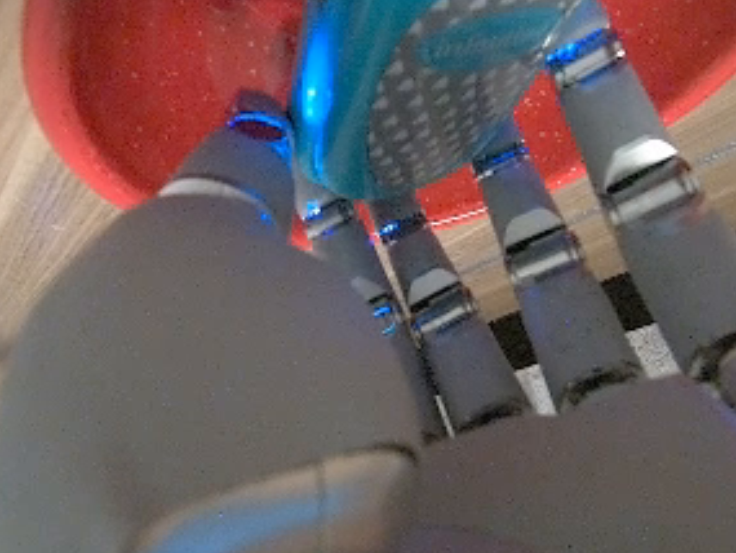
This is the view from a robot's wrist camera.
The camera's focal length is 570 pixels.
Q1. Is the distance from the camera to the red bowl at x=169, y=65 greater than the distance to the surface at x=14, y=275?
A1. no

